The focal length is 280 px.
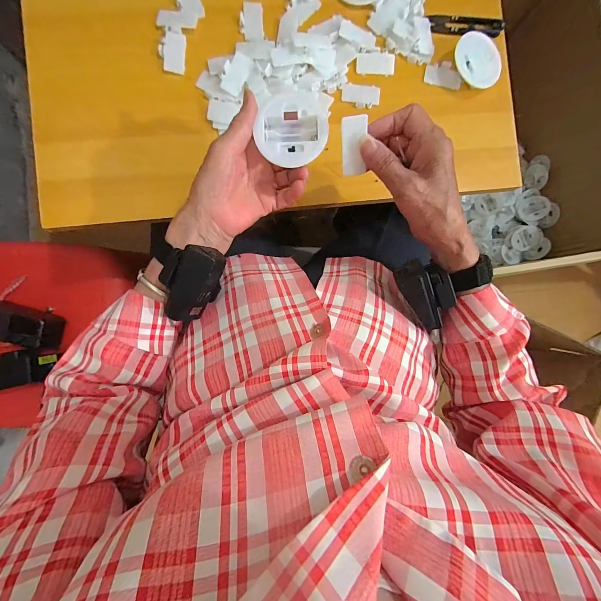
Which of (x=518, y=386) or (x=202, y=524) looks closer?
(x=202, y=524)

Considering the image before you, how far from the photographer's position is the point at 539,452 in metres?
0.230

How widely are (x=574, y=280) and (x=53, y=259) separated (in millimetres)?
1378

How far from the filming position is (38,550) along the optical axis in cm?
14.1

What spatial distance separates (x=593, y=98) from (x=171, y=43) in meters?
0.876

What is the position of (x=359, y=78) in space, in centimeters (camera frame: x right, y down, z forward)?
(7.5, -27.9, 34.9)

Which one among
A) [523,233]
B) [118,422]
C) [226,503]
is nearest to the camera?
[226,503]

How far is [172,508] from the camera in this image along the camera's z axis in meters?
0.136

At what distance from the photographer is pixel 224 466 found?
6.06 inches

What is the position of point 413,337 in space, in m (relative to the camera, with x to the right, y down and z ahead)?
(0.111, 0.037, 0.274)

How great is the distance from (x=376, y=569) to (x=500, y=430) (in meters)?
0.194

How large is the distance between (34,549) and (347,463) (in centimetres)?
16.5

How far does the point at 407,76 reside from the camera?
351 mm

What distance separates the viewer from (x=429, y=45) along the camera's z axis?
34.4 centimetres

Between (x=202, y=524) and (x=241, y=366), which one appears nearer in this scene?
(x=202, y=524)

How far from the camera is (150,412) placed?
0.839 feet

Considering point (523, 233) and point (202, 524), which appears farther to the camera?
point (523, 233)

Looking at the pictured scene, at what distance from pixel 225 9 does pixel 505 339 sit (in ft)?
1.603

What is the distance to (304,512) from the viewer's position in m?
0.137

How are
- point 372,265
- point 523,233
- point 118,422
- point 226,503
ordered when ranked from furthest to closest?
point 523,233
point 372,265
point 118,422
point 226,503

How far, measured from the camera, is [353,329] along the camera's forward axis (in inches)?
9.68

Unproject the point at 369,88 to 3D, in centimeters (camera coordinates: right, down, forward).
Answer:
(8.7, -26.6, 34.9)
